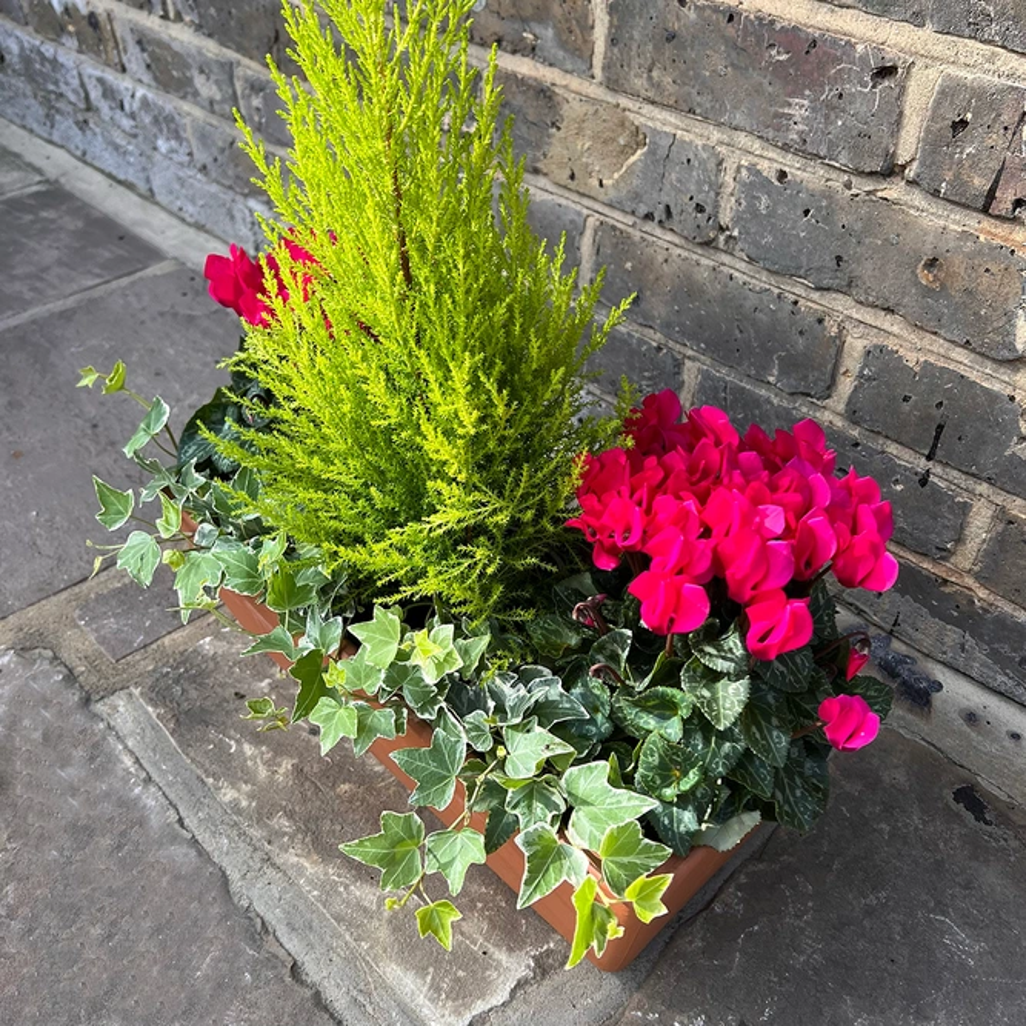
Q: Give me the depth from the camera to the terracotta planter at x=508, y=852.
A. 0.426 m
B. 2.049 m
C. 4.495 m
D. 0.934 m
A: D. 0.934 m
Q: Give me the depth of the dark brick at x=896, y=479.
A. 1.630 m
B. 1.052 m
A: B. 1.052 m
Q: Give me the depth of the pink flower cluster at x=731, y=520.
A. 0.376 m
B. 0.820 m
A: B. 0.820 m
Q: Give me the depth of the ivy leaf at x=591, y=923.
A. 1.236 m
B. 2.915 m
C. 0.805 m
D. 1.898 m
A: C. 0.805 m
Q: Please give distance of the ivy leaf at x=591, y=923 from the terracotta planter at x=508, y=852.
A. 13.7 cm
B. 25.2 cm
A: A. 13.7 cm
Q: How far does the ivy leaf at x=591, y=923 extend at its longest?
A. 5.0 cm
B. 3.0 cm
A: A. 5.0 cm
